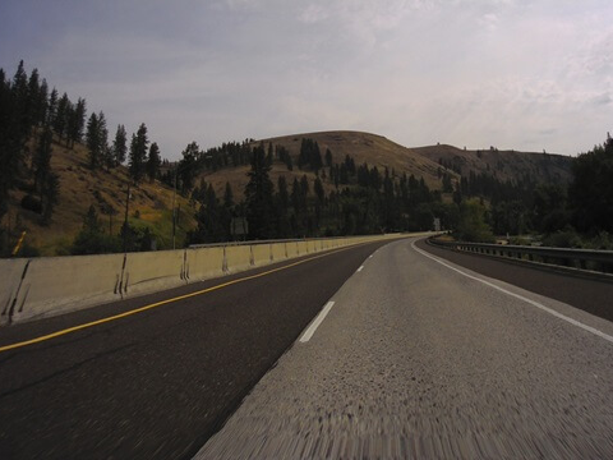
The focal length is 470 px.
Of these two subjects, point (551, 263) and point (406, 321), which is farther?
point (551, 263)

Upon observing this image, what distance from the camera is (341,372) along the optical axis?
16.2 ft

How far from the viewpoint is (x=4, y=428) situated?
12.0 ft

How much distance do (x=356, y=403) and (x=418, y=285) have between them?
10.3 meters

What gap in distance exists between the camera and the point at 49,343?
6794mm

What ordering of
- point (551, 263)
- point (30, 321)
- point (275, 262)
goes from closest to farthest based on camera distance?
point (30, 321) → point (551, 263) → point (275, 262)

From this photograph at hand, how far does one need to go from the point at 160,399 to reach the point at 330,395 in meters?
1.52

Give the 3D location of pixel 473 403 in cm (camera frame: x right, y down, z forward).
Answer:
(138, 143, 376)

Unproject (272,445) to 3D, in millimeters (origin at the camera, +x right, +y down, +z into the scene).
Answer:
(-222, 1440, 3132)

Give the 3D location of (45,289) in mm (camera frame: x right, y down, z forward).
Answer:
(-5045, 1155, 9397)

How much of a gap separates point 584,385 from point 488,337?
2249mm

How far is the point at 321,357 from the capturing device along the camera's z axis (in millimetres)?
5645

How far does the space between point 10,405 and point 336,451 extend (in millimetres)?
2993

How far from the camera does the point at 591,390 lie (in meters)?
3.94

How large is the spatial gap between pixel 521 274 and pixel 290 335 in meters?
12.8

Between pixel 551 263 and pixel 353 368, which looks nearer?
pixel 353 368

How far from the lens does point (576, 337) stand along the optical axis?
19.9ft

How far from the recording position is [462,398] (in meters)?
3.91

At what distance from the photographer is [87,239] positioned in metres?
81.5

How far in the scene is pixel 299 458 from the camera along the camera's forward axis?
9.58 feet

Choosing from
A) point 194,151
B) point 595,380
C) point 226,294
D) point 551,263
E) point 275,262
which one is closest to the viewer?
point 595,380

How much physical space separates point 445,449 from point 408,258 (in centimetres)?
2668

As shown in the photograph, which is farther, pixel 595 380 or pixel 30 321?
pixel 30 321
